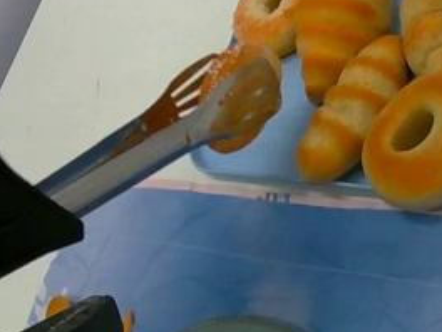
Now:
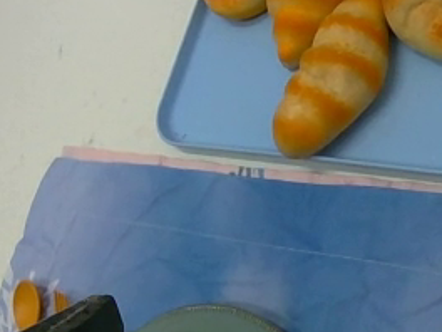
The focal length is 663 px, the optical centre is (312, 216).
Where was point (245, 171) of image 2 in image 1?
[272, 196]
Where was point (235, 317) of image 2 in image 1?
[261, 329]
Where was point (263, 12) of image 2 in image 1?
[292, 52]
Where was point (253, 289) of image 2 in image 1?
[278, 304]
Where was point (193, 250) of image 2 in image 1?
[221, 268]
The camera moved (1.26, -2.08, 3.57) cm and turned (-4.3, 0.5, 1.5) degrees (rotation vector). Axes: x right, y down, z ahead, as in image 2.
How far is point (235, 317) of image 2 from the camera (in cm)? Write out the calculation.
Match in image 1: (261, 329)
Lens distortion: small
Without the rotation = (261, 329) rotated by (4.3, -0.5, -1.5) degrees = (258, 280)
Parallax in y = 280 - 317 = -37 px
Pixels from centre = 280 - 216 = 64 px
Depth = (focal length × move down - pixels from centre × move ahead) / parallax = (663 × (-2.08) - 64 × 3.57) / (-37) = (-1379.04 - 228.48) / (-37) = -1607.52 / (-37) = 43.4 cm
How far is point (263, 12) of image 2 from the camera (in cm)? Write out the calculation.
Match in image 1: (292, 52)
Lens distortion: small
Without the rotation = (292, 52) rotated by (4.3, -0.5, -1.5) degrees = (281, -1)
Parallax in x = 281 - 263 = 18 px
Pixels from centre = 281 - 312 = -31 px
Depth = (focal length × move right - pixels from centre × move ahead) / parallax = (663 × 1.26 - (-31) × 3.57) / 18 = (835.38 - (-110.67)) / 18 = 946.05 / 18 = 52.6 cm
